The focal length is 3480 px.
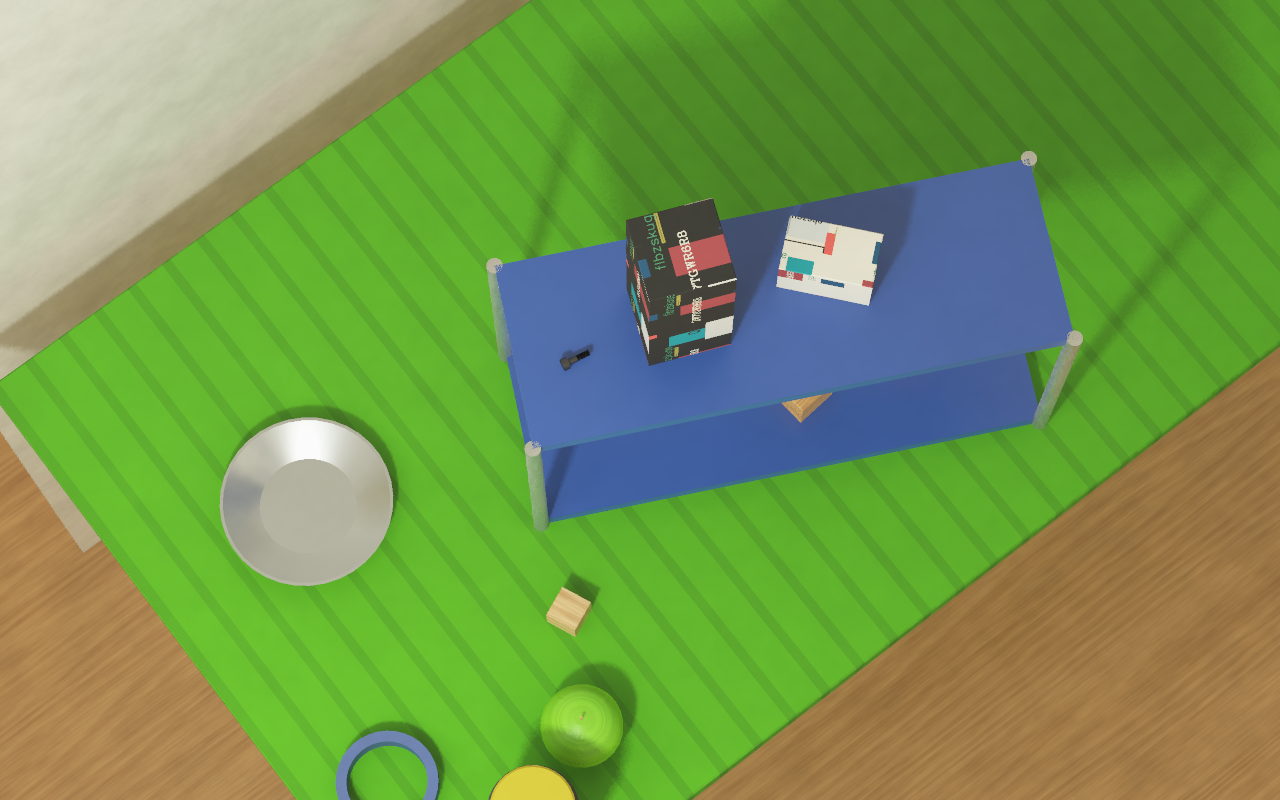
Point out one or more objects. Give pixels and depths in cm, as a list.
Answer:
- plate (306, 501): 335.2 cm
- box (680, 281): 291.2 cm

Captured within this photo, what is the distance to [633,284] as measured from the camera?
119.09 inches

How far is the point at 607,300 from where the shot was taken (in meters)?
3.11

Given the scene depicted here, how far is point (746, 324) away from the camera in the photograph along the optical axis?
310.5 centimetres

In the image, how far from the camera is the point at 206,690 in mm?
4258

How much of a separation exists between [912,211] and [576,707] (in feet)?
1.82

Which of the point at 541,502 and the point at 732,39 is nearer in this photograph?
the point at 541,502

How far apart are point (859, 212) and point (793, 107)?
356 mm

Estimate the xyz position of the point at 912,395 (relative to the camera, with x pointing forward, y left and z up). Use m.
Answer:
(3.368, -0.263, 0.004)

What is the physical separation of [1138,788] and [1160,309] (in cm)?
99.6

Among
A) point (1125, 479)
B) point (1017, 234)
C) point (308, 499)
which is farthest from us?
point (1125, 479)

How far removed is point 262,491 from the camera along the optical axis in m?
3.35

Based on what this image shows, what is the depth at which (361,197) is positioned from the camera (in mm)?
3439

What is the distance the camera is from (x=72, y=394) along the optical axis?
3.38 meters

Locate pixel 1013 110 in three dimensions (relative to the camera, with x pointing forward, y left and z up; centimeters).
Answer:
(346.4, -37.1, 28.8)

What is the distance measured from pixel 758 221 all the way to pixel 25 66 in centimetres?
66.1

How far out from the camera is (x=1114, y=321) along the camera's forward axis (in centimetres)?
340.5

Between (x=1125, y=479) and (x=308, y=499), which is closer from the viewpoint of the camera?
(x=308, y=499)
